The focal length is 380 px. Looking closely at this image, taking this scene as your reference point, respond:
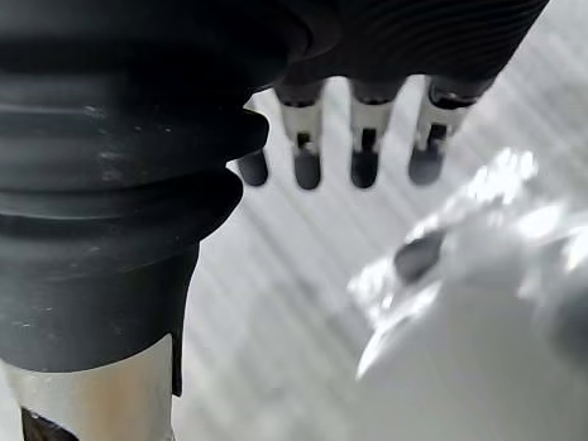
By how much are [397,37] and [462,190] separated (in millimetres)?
553

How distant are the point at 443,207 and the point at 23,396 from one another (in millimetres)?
573

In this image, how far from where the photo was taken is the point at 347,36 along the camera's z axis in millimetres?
67

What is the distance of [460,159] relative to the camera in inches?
22.46

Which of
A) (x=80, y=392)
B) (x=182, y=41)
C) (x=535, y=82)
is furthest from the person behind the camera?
(x=535, y=82)

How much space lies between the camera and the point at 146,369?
71 mm

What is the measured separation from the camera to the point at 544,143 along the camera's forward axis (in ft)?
1.836

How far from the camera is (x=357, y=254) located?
583 millimetres

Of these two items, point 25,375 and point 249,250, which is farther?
point 249,250

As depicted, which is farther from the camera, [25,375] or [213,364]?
[213,364]

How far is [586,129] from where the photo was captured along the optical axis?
1.829 feet

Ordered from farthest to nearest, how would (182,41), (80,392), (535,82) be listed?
(535,82) → (80,392) → (182,41)

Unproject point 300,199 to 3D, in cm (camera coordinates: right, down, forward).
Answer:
(1.2, -3.4, 60.1)

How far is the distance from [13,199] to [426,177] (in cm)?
15.9

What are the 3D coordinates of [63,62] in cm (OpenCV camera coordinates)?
(-2.4, -1.7, 4.2)

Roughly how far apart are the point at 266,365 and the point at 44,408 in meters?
0.578

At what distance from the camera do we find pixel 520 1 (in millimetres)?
61

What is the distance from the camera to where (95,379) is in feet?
0.216

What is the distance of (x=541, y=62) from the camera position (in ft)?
1.864

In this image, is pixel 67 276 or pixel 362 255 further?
pixel 362 255

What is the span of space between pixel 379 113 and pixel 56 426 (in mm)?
110

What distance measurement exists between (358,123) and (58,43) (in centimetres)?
10.0

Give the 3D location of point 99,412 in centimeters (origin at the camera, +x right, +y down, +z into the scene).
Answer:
(-3.4, 3.3, 6.9)
